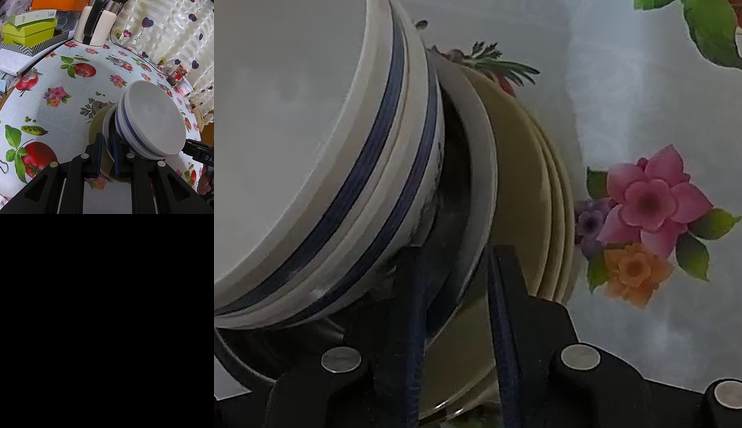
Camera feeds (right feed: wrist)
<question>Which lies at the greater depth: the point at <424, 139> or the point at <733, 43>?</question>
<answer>point at <733, 43></answer>
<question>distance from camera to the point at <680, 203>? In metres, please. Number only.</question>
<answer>0.167</answer>
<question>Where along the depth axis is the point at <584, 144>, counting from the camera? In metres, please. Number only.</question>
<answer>0.190</answer>
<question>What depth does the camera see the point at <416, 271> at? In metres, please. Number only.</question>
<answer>0.108</answer>
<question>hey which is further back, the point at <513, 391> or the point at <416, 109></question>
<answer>point at <416, 109></answer>
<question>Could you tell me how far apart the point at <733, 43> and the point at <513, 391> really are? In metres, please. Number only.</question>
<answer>0.163</answer>
